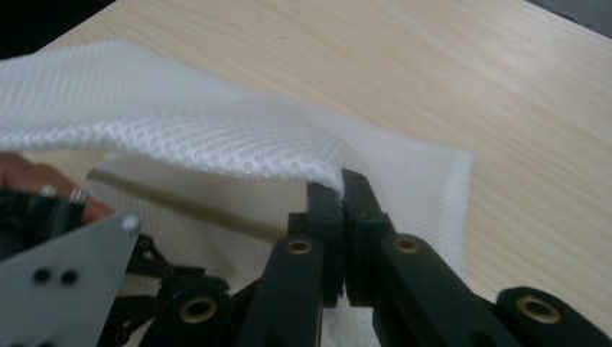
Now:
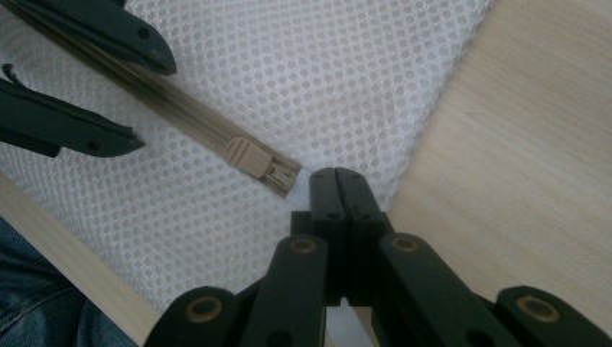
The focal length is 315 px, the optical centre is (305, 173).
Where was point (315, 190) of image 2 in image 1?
on the gripper
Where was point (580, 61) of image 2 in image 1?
out of view
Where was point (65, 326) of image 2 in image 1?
out of view
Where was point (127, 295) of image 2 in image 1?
out of view
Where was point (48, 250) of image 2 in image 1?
out of view
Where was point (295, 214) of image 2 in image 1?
on the gripper
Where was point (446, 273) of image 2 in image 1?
on the gripper
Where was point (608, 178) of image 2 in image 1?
out of view
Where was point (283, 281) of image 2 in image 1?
on the gripper
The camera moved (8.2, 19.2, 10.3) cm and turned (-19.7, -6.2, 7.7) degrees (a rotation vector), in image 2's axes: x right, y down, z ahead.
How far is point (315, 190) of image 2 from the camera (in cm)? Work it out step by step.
Same point in image 1: it moves with the camera, so can't triangulate
Estimated depth ≈ 8.2 cm
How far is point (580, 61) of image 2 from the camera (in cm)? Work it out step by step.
Same point in image 1: out of view, so can't triangulate
Estimated depth ≈ 10.3 cm
